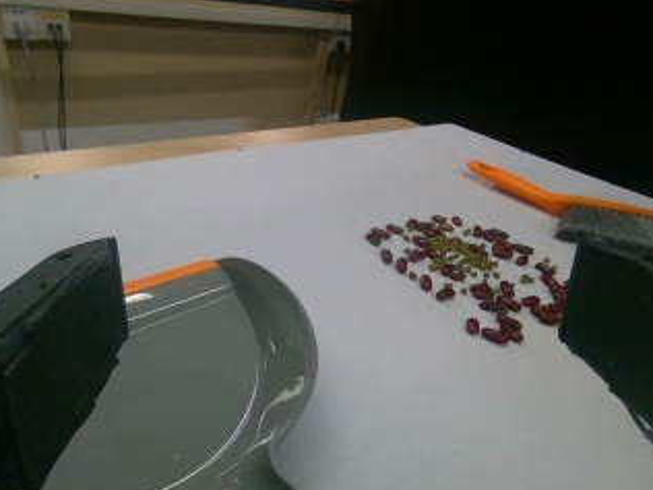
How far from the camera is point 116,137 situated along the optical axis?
1.496m

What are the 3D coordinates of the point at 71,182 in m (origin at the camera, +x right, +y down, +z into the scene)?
(-0.211, -0.051, 0.356)

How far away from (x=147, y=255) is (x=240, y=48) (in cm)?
154.0

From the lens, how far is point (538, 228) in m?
0.432

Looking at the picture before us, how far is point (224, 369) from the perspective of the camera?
8.43 inches

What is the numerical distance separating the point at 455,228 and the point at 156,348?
27.9 cm

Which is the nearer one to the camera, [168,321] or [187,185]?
[168,321]

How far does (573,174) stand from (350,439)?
529 mm

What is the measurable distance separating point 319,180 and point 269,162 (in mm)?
61

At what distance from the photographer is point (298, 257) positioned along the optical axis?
31.8cm

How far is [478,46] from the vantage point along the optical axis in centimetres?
111.9

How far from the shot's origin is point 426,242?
36.4 cm

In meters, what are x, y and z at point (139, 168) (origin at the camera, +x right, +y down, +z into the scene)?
(-0.172, -0.070, 0.401)

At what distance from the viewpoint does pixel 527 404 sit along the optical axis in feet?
0.775

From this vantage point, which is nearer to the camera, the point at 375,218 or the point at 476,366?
the point at 476,366

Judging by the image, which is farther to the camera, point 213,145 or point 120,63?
point 120,63

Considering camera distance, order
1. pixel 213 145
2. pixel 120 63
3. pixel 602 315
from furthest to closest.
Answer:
pixel 120 63 → pixel 213 145 → pixel 602 315

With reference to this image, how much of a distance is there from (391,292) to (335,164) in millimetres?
230

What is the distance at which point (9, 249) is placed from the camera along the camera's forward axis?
26.8 centimetres

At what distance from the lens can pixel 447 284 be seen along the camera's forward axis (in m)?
0.315

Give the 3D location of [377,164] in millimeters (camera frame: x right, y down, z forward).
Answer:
(57, -92, 516)

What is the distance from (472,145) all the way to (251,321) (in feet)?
1.659

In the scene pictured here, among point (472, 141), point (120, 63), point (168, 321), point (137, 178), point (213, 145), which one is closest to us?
point (168, 321)
